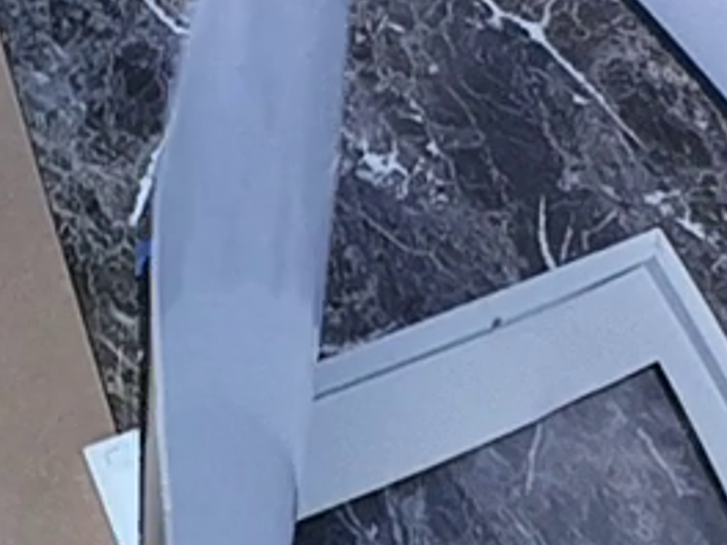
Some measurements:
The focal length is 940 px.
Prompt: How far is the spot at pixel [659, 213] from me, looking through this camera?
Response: approx. 550 mm

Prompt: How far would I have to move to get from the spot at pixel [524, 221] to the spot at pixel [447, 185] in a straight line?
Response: approx. 48 mm

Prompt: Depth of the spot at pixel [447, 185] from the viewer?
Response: approx. 527 mm

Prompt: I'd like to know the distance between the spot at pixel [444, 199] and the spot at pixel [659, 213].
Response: approx. 136 mm

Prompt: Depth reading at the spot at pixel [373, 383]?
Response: approx. 452 mm

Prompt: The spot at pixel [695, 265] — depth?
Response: approx. 540 mm

